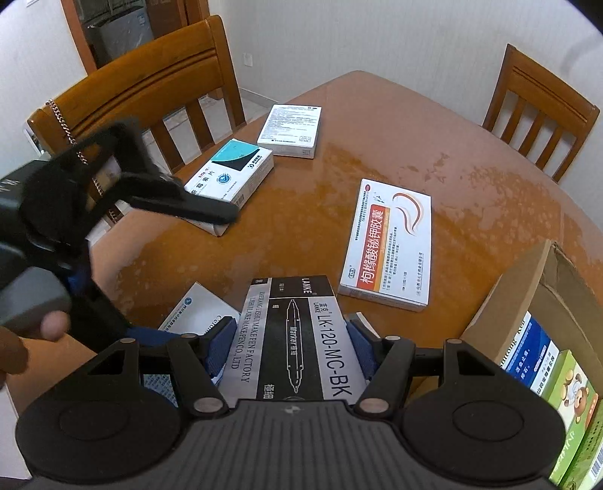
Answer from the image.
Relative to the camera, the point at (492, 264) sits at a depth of 0.262 metres.
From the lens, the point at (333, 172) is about 0.326 metres away.
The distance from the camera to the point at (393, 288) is 0.230 metres.
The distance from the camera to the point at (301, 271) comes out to 0.263 metres.
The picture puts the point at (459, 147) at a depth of 0.362 metres.
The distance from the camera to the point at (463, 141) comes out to 0.371 metres.
